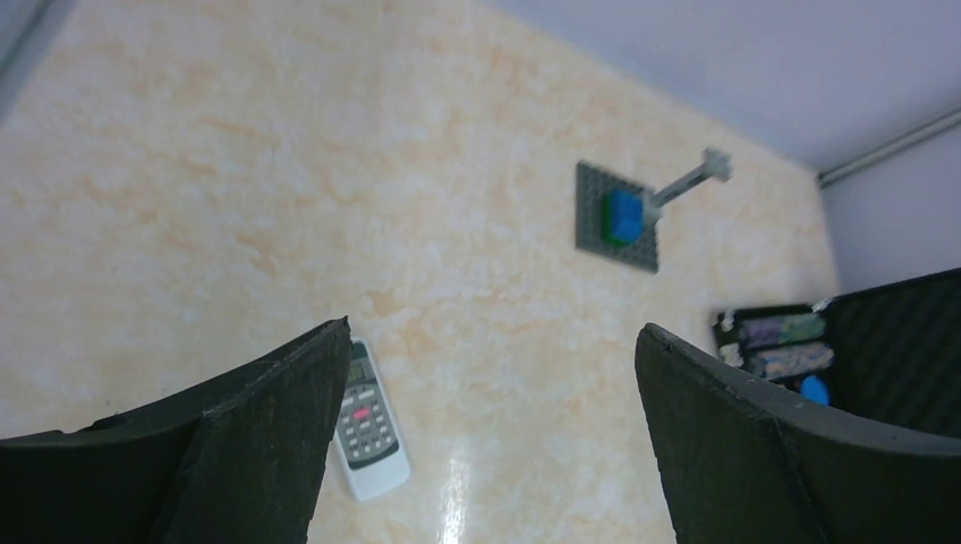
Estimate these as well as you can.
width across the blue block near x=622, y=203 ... 4.3 centimeters
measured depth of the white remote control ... 41.4 centimeters
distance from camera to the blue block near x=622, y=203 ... 60.1 centimeters
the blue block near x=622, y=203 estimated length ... 6.7 centimeters
